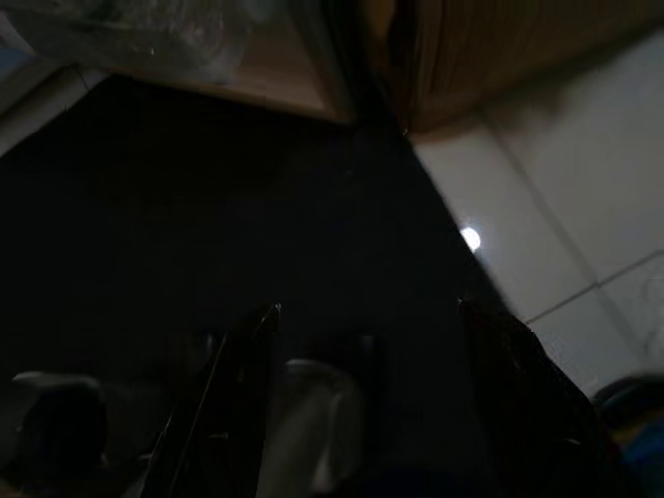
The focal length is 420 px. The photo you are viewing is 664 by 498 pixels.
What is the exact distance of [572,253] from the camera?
23.53 inches

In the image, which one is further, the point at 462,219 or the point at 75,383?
the point at 462,219

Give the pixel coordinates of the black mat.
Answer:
[260,229]

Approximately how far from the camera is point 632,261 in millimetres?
580

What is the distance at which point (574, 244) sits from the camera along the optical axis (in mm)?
598

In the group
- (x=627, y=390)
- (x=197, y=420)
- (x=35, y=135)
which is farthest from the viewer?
(x=35, y=135)

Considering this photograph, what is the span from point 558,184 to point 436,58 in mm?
315

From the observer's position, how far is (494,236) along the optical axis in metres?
0.61

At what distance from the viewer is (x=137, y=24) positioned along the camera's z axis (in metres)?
0.32

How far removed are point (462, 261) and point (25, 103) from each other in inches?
36.08

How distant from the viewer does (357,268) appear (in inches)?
25.39

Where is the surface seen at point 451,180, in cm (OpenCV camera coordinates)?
(18.1, -9.5, 62.9)

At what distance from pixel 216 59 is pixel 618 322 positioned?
60.7cm

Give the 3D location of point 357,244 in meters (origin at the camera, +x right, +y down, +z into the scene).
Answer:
(0.039, 0.002, 0.652)

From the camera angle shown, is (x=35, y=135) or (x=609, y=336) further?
(x=35, y=135)

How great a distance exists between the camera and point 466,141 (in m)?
0.64

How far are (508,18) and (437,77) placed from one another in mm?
90

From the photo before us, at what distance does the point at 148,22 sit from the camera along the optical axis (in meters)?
0.32
